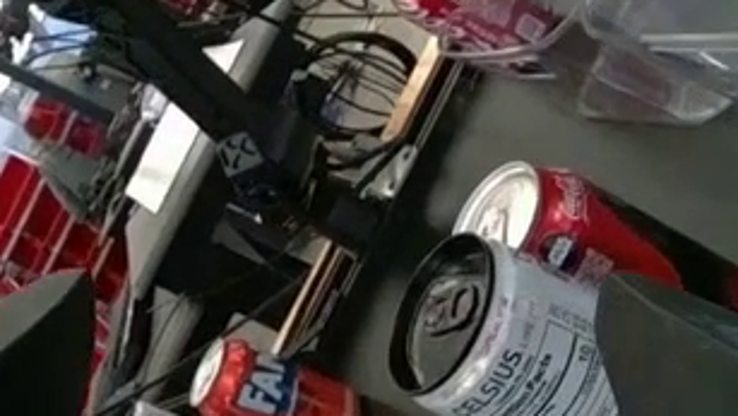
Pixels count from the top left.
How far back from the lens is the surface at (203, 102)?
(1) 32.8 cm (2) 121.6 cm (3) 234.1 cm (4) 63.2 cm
4

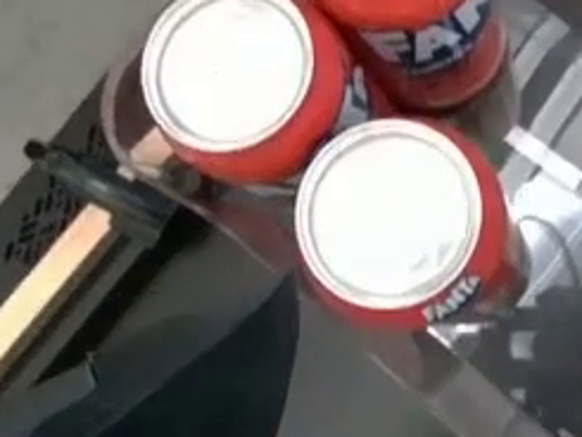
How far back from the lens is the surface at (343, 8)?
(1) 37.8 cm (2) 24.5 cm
2

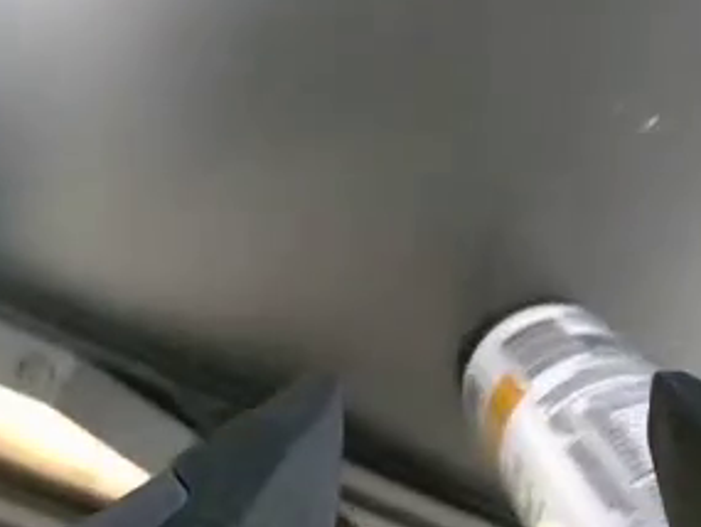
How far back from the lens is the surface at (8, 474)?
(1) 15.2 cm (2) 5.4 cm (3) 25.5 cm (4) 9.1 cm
3

